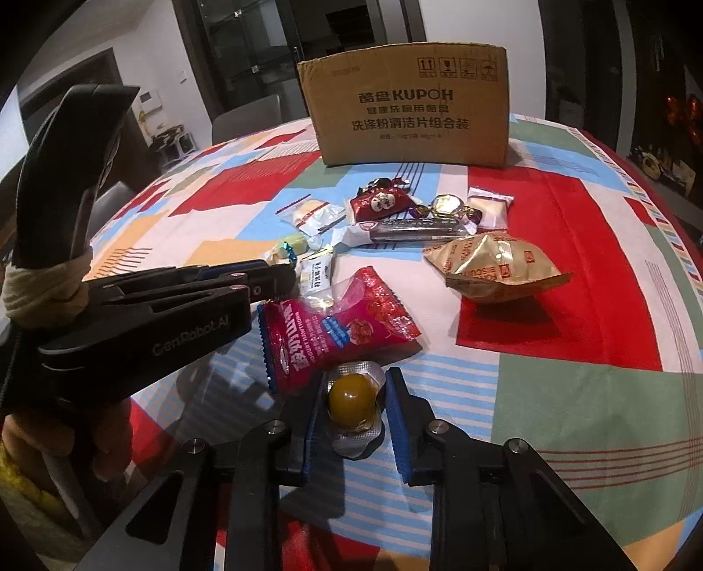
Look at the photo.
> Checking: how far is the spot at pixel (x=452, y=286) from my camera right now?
About 5.0 inches.
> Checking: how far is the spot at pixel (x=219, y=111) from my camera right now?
About 57.0 inches.
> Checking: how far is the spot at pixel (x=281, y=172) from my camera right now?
About 14.1 inches.
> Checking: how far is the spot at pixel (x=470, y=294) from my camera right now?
About 5.0 inches.
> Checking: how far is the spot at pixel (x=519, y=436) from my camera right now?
About 3.8 inches.
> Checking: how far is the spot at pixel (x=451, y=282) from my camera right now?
About 4.9 inches.
